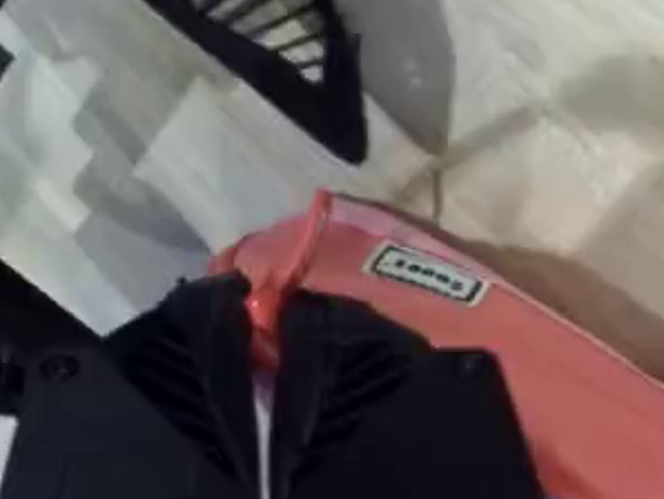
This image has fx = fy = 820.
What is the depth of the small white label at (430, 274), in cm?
25.0
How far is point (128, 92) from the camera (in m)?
0.34
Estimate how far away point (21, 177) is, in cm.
37.0
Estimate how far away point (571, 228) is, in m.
0.28
